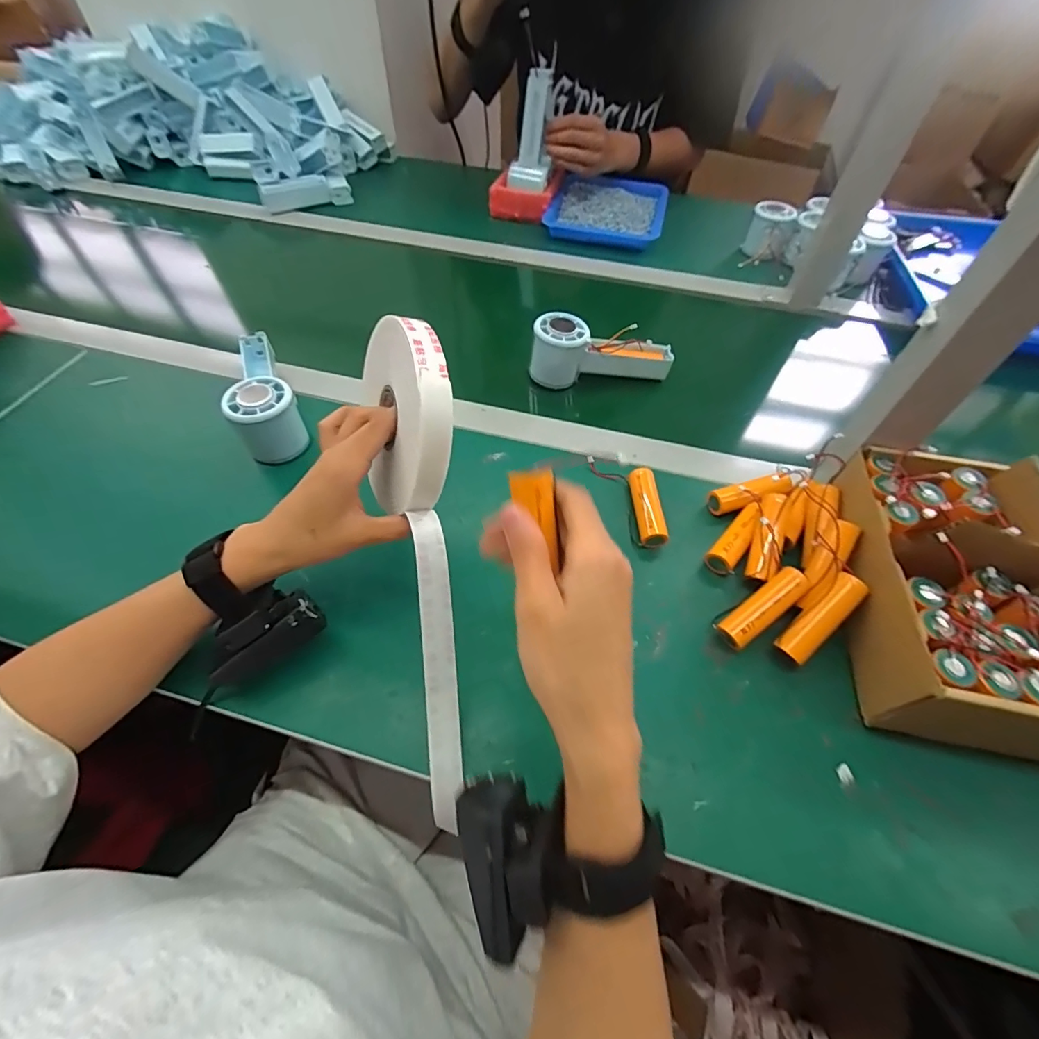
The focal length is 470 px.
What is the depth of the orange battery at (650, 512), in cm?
41.6
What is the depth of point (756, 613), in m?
0.337
